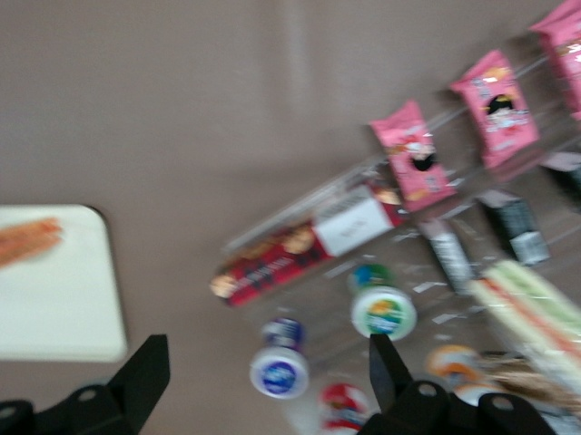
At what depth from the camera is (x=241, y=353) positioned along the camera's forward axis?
1.872 feet

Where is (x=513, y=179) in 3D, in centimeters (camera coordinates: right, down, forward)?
(28.8, -5.0, 45.7)

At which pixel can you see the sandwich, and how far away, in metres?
(536, 317), 0.310 metres

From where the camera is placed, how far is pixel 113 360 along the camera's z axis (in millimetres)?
587

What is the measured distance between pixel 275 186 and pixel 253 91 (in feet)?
0.429

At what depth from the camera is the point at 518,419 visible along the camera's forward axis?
0.277ft

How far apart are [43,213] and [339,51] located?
1.628ft

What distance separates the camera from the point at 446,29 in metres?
0.433

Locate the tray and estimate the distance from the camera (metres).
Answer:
[54,299], 0.567 metres

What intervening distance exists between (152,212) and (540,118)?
55.0 cm

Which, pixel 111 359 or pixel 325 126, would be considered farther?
pixel 111 359

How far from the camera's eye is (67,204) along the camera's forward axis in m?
0.529

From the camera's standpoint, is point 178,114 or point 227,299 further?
point 178,114

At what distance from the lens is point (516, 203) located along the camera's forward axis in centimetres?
33.8

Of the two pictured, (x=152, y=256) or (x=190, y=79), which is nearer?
(x=190, y=79)

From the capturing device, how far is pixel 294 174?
19.36 inches

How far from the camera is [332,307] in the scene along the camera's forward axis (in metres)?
0.525

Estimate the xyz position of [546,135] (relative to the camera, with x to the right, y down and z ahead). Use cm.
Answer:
(32.8, -10.8, 45.0)

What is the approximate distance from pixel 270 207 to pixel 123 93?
10.16 inches
